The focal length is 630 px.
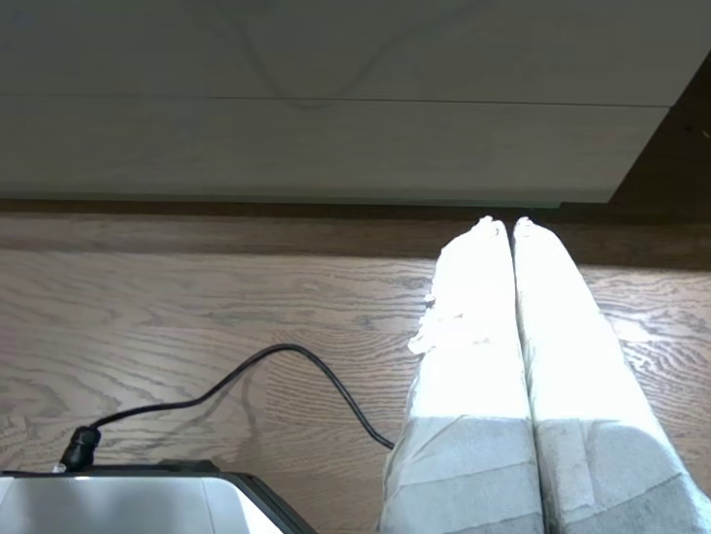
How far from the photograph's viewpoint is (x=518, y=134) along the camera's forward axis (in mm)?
634

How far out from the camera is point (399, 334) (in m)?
0.872

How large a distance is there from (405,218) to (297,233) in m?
0.160

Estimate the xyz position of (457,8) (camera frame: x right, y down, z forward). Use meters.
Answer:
(0.078, -0.196, 0.470)

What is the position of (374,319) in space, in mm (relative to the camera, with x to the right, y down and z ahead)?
(30, 74, 883)

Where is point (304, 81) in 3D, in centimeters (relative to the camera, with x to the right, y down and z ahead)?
(-4.4, -16.8, 58.5)

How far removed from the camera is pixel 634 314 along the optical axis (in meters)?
0.818

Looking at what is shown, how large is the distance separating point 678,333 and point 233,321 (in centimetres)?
62.2

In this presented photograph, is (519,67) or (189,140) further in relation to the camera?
(189,140)

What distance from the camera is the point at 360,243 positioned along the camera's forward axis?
0.918 metres

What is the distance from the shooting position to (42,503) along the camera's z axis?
62.8 centimetres

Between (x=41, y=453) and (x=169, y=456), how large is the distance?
0.576 feet

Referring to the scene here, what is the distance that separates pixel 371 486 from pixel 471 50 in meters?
0.563

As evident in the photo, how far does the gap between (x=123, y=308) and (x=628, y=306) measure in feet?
2.338

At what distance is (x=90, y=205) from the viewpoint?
0.998 metres

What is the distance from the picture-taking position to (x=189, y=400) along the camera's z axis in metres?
0.893

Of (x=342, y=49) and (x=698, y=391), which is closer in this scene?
(x=342, y=49)

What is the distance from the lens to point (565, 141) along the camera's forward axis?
2.095 feet

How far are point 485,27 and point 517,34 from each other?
1.05 inches

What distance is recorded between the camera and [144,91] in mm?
631

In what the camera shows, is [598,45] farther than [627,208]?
No
